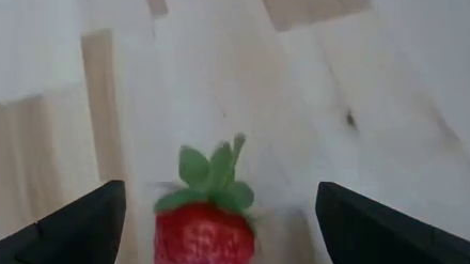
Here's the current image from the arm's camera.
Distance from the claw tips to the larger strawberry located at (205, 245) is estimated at 2 centimetres.
